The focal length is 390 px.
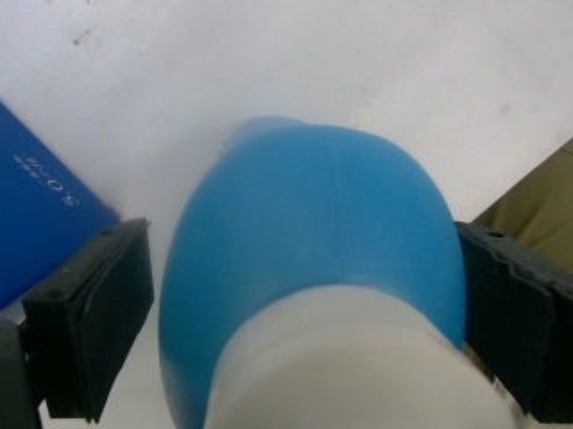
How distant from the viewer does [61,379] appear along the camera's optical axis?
6.5 centimetres

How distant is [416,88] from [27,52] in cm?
20.7

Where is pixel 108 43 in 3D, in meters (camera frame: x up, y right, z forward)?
(0.089, -0.093, 0.195)

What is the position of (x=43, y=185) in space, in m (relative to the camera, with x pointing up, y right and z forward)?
(0.014, -0.113, 0.172)

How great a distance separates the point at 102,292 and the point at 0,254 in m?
0.074

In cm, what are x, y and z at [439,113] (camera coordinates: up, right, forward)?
(5.6, 8.5, 22.3)

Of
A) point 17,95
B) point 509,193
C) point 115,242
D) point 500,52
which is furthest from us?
point 509,193

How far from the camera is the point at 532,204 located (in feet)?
1.256

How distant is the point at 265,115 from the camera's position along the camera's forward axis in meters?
0.212

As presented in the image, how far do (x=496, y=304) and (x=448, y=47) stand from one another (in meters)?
0.176

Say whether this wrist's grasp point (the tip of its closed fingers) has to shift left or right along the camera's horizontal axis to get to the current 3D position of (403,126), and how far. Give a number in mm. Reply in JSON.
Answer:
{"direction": "right", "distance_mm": 64}

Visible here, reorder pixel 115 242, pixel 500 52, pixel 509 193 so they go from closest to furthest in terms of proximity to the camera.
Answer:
1. pixel 115 242
2. pixel 500 52
3. pixel 509 193

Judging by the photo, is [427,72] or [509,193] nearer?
[427,72]

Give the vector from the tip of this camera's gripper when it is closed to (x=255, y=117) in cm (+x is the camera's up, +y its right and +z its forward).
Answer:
(6.1, -1.8, 9.8)

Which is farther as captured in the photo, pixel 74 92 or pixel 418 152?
pixel 418 152

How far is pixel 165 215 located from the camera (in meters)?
0.217

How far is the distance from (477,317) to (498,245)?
0.66 inches

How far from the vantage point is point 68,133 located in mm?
202

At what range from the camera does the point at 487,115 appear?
0.744 feet

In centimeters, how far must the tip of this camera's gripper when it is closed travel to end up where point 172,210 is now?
12.3

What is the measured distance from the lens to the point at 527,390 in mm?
76

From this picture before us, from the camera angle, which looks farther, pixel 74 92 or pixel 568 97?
pixel 568 97

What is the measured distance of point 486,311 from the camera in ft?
0.287

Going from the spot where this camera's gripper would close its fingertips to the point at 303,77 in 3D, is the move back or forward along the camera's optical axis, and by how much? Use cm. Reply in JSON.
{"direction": "forward", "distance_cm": 9.6}

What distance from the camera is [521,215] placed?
15.35 inches

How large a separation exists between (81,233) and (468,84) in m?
0.215

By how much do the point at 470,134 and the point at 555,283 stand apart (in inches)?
6.89
